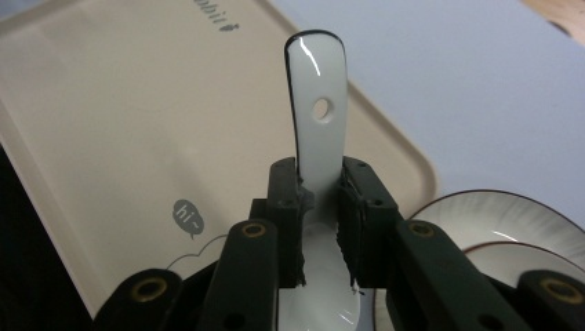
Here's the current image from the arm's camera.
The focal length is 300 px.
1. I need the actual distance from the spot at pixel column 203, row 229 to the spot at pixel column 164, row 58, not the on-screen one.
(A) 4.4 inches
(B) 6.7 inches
(B) 6.7 inches
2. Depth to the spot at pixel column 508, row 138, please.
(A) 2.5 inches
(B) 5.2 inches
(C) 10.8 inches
(C) 10.8 inches
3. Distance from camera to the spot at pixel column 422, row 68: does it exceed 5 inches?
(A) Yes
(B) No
(A) Yes
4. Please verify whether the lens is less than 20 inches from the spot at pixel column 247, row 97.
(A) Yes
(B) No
(A) Yes
